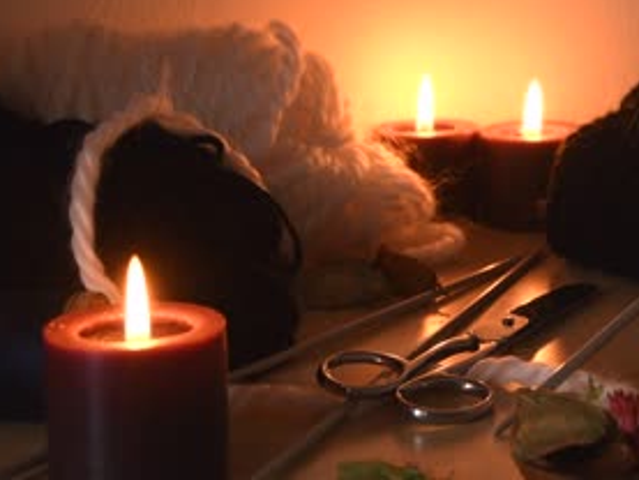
The distance from the camera to the pair of scissors at pixel [439, 368] is 75.8 centimeters.
